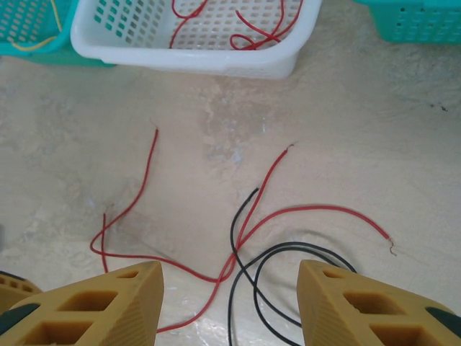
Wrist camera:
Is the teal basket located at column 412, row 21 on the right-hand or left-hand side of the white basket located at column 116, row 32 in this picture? Right
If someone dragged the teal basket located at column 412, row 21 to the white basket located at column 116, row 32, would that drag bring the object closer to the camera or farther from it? Farther
